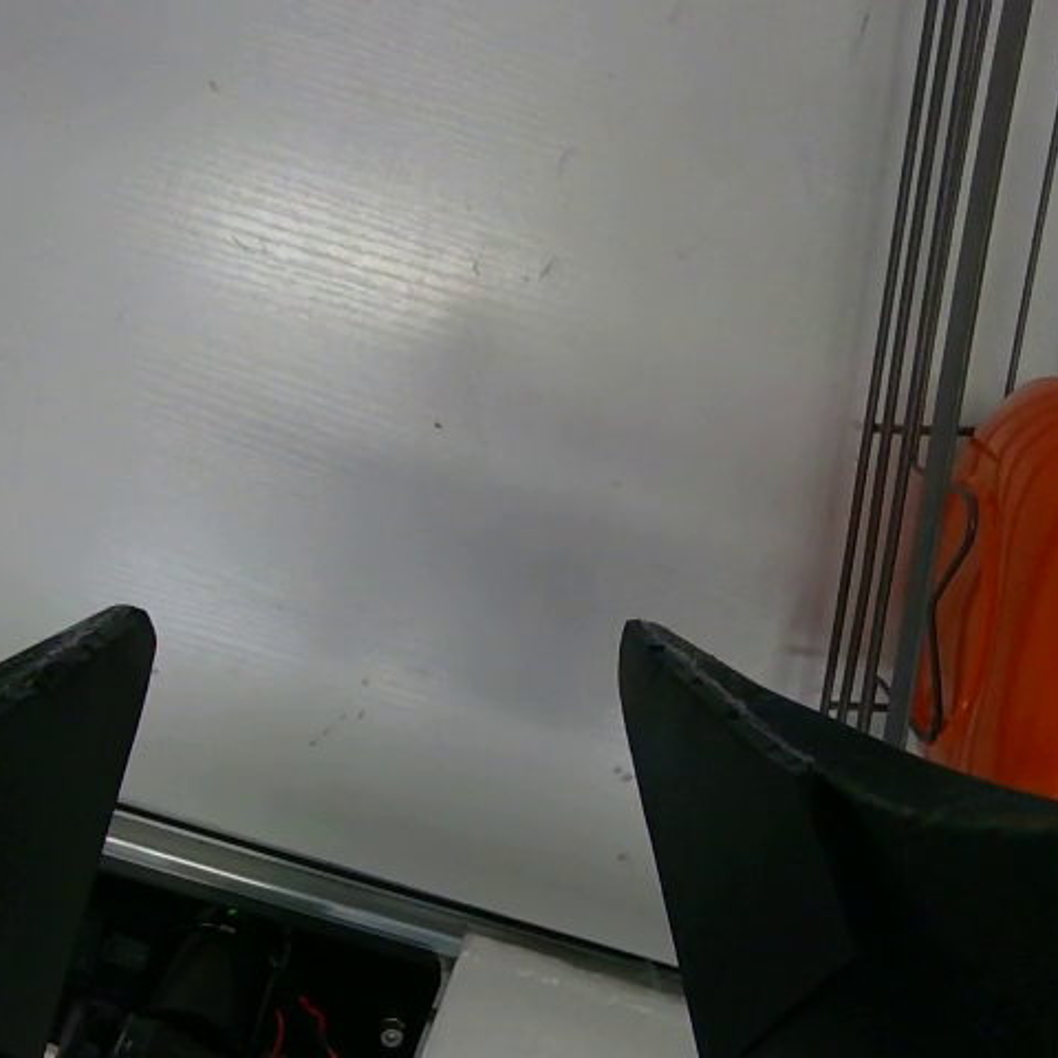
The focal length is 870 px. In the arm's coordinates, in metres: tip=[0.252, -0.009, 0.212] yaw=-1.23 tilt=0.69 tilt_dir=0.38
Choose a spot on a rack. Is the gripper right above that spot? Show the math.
Rack: pixel (955, 164)
Where the gripper would land: (416, 482)
Error right in the image ≈ 0.193 m
Error up in the image ≈ 0.119 m
Image right, in the arm's axes = (cos(yaw), sin(yaw)) = (cos(-1.23), sin(-1.23)) = (0.334, -0.942)
Image up, in the arm's axes = (-sin(yaw), cos(yaw)) = (0.942, 0.334)
Move = error right * image right + error up * image up = 0.193 * (0.334, -0.942) + 0.119 * (0.942, 0.334) = (0.177, -0.142) m
Target = tip + move = (0.252, -0.009) + (0.177, -0.142) = (0.429, -0.151) m
Length of the move = sqrt(0.177^2 + (-0.142)^2) = 0.227 m
Lined up (within 0.02 m)? 0.227 >= 0.02, so no
